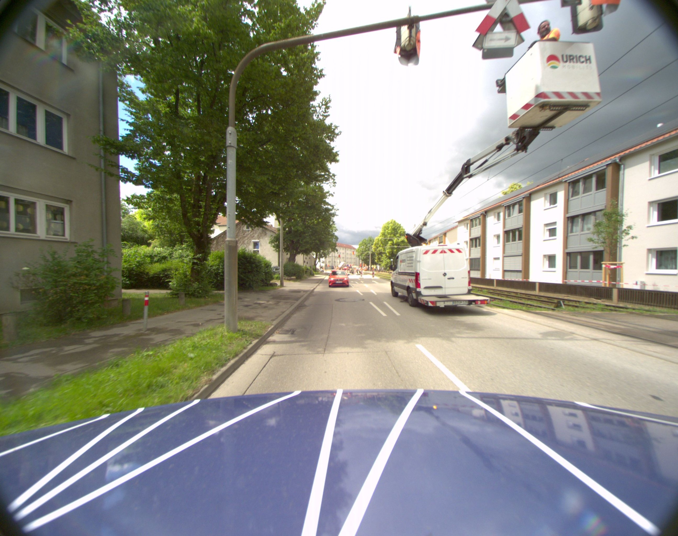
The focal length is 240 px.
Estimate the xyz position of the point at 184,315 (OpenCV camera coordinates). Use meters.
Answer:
(-5.01, 1.45, 7.67)

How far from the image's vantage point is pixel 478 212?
3076cm

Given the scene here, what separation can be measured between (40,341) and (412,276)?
9605 millimetres

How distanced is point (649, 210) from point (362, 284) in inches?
742

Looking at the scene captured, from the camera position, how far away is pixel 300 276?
28.1m

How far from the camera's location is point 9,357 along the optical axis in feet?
13.5

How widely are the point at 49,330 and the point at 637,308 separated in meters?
18.4

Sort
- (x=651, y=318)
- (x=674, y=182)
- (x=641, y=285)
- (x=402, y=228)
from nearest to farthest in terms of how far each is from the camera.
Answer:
(x=651, y=318) < (x=674, y=182) < (x=641, y=285) < (x=402, y=228)

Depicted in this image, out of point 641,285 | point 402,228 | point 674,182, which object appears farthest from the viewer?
point 402,228

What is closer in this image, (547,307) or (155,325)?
(155,325)

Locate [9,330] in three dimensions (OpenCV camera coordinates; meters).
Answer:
(-7.22, 1.30, 5.19)

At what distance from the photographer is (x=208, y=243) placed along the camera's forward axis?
10689 millimetres

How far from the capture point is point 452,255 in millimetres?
8216

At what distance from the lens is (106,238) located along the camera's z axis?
822 centimetres

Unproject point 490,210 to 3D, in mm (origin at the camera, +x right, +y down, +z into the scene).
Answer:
(17762, -7075, 28127)

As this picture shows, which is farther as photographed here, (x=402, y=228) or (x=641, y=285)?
(x=402, y=228)

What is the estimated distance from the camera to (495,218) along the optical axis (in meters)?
27.3

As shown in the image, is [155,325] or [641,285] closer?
[155,325]

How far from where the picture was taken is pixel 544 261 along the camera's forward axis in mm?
20437

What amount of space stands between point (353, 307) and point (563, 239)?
19.3m

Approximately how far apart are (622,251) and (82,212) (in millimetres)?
26361

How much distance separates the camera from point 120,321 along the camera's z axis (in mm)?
6152

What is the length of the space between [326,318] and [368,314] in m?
1.53
